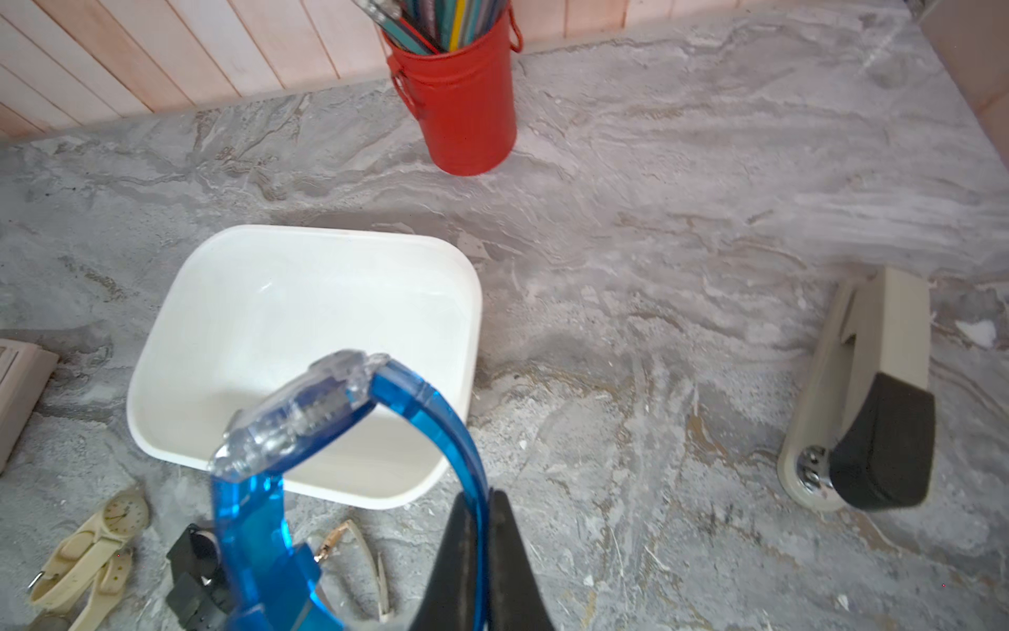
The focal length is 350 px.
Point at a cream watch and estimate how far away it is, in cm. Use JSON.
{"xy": [89, 561], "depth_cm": 26.2}
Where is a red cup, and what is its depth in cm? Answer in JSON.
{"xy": [453, 88], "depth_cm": 26.4}
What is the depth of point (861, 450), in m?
0.182
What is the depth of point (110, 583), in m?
0.265
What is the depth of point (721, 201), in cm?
29.5
